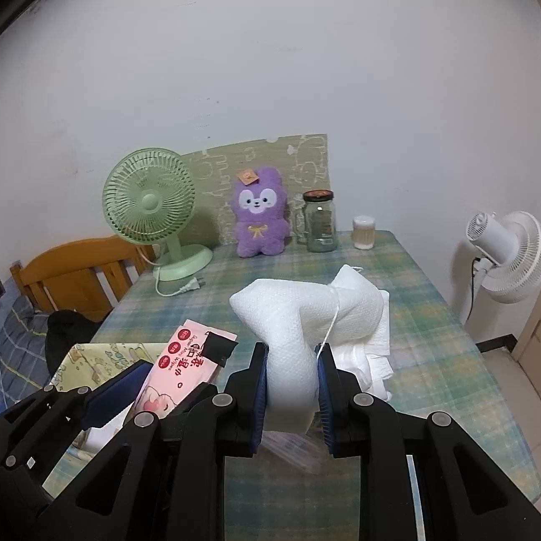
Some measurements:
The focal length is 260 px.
If the green desk fan at (149,190) and the purple plush toy at (257,203) swapped places, which one would move rightward in the picture, the purple plush toy at (257,203) or the green desk fan at (149,190)?
The green desk fan.
Would rotating the camera to the left push the green desk fan at (149,190) further from the centre of view?
No.
